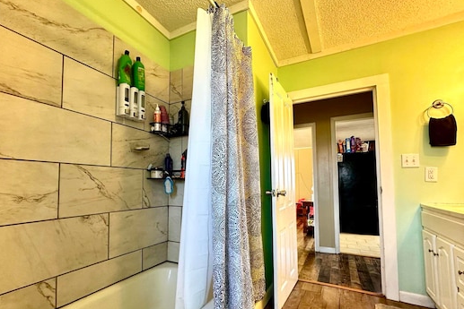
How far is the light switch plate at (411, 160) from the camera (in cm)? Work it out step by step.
Edges: (400, 160), (419, 160)
Actual size ~ 16.0 cm
Size in the image = 419 - 400 = 19 px
Focal length ~ 220 px
Distance = focal length * actual size / size in the image = 220 * 16.0 / 19 = 185.3 cm
